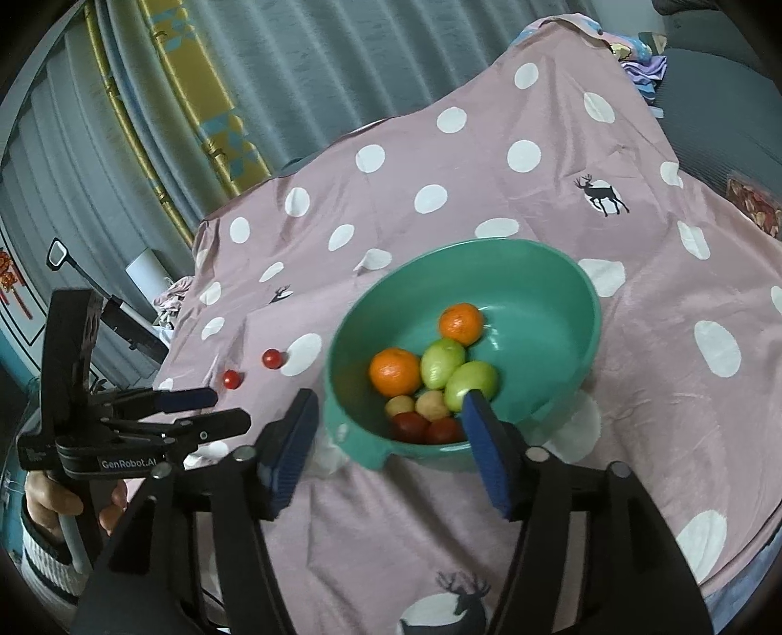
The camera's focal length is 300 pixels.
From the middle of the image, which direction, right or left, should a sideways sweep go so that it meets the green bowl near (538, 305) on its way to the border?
right
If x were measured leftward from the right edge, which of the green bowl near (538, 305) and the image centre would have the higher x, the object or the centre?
the centre
